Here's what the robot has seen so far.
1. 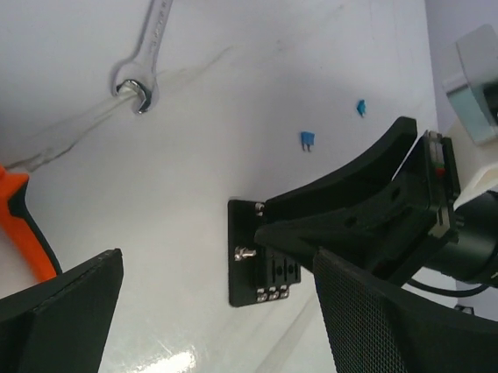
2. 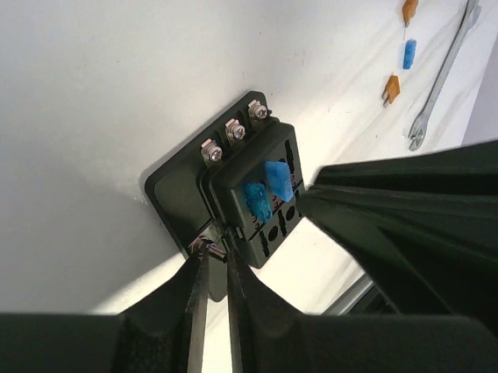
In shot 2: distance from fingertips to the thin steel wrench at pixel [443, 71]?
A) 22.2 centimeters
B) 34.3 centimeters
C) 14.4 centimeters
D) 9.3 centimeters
B)
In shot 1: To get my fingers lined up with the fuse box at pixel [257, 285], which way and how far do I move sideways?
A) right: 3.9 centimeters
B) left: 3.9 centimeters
A)
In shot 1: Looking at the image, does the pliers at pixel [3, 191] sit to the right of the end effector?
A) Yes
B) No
B)
